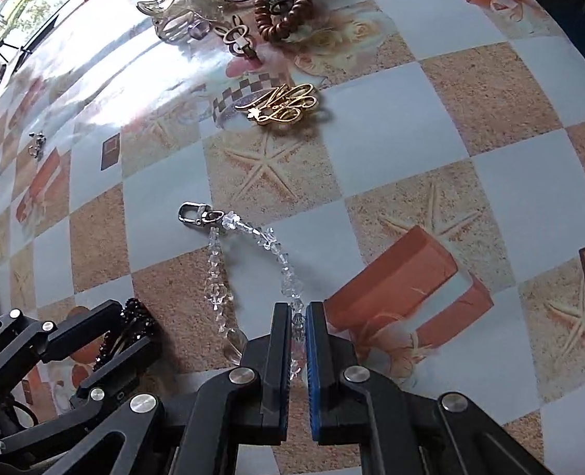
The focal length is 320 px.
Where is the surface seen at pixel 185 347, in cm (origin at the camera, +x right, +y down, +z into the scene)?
(-5.8, 5.9, 15.9)

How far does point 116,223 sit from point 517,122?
0.247 metres

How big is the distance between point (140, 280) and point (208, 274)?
4.9cm

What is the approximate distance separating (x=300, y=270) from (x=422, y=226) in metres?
0.060

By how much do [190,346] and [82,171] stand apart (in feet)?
0.550

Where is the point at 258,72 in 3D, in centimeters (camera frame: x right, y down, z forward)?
(-2.1, -10.1, 17.6)

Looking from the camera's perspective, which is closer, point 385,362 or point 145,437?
point 145,437

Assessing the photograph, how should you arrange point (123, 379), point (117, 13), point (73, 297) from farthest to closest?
1. point (117, 13)
2. point (73, 297)
3. point (123, 379)

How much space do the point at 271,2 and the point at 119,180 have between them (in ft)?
0.523

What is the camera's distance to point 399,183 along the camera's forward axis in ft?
0.465

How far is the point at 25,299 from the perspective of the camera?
0.216 meters

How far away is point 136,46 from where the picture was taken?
0.224 m

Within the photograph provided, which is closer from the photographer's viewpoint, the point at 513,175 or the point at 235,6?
the point at 513,175

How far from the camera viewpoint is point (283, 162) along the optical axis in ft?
0.527

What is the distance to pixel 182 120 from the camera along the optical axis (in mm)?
187

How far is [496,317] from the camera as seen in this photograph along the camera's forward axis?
11.8cm

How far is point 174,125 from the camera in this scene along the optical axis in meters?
0.188

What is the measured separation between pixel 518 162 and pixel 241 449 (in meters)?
0.203

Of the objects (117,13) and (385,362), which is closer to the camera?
(385,362)

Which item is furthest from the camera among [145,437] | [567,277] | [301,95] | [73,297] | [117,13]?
[117,13]

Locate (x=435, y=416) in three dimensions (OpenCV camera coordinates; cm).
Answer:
(3.5, 4.4, 6.3)

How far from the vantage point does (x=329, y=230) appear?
148 mm

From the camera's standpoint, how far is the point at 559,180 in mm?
117
